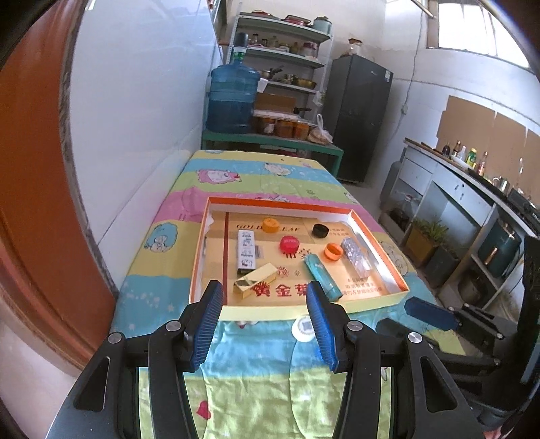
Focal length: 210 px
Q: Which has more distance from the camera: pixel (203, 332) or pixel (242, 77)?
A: pixel (242, 77)
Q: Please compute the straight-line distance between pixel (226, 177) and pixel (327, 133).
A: roughly 89.5 cm
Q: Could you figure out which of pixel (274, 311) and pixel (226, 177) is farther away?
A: pixel (226, 177)
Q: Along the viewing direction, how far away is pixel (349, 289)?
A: roughly 28.2 cm
